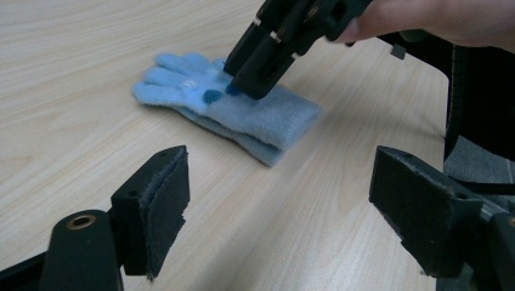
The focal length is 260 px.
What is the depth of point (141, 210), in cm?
6.2
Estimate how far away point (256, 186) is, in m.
0.17
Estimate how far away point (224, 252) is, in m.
0.14
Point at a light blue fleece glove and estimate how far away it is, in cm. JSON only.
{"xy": [265, 124], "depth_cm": 17.7}
